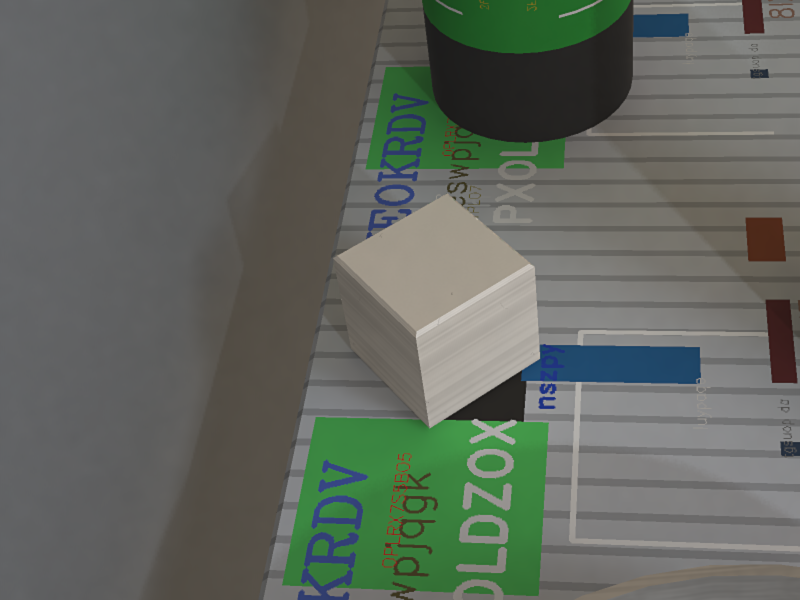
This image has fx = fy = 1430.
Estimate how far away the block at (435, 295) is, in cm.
43.4
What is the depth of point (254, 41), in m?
0.558
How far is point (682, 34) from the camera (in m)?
0.552
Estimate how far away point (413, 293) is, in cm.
41.2
